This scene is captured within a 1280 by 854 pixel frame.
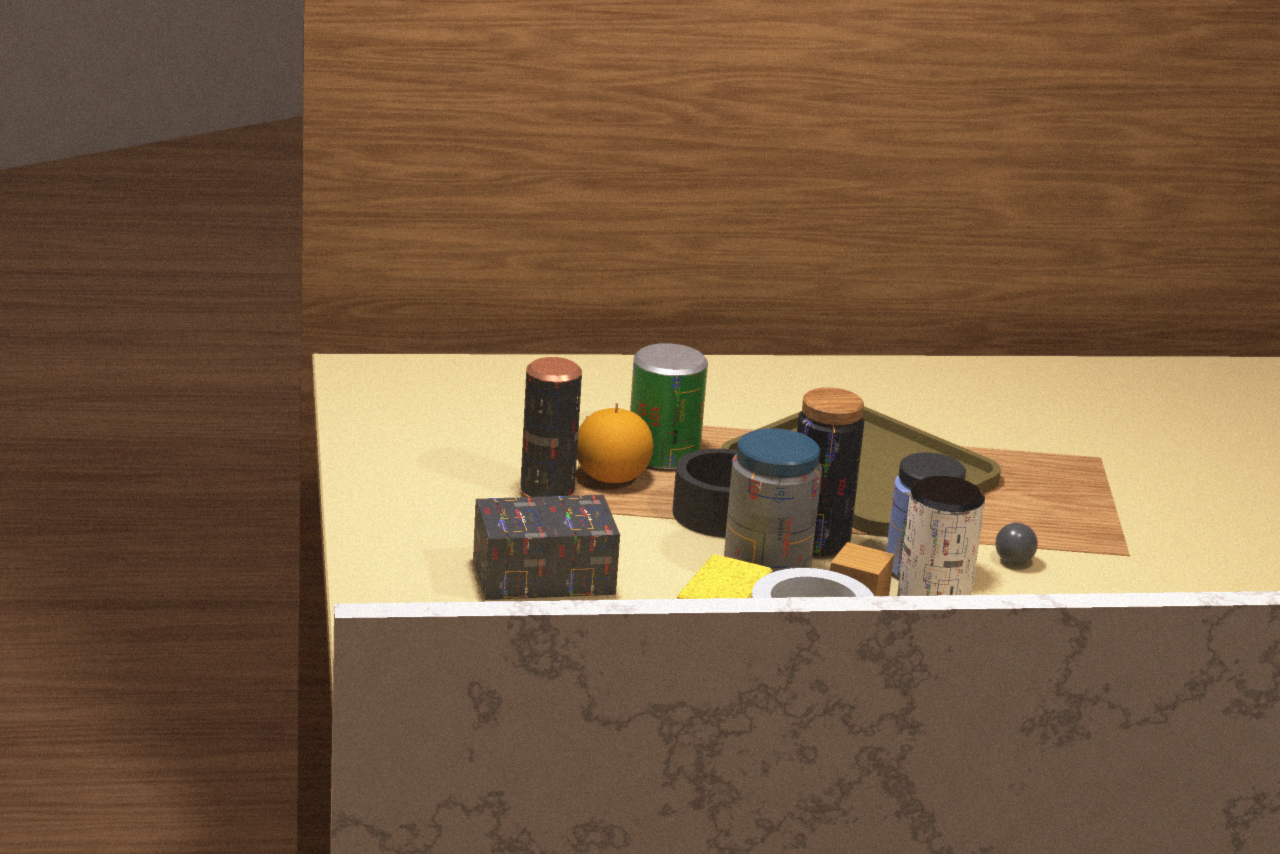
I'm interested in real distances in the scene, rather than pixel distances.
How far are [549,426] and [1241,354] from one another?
0.991 m

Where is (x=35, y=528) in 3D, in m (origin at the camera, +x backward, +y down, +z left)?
(-3.929, 0.166, 0.986)

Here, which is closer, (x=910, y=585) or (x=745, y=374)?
(x=910, y=585)

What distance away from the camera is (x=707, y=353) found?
275.8 cm

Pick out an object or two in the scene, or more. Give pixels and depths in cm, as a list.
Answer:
- can (670,400): 236.7 cm
- jar (773,499): 215.5 cm

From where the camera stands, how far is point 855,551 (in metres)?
2.158

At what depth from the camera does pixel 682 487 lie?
228.5cm

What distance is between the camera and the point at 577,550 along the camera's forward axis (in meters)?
2.138

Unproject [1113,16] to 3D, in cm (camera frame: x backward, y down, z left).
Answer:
(-265.6, -45.3, -52.2)

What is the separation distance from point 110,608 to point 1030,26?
178.7 centimetres

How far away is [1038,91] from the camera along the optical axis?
105.54 inches

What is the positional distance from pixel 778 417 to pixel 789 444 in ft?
1.192

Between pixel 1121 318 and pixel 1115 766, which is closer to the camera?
pixel 1115 766

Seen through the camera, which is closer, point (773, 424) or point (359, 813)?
point (359, 813)

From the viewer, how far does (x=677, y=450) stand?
239.2 cm

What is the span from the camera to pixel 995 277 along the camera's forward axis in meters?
2.770

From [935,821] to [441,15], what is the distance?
1.130m

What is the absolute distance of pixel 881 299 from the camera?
9.059 feet
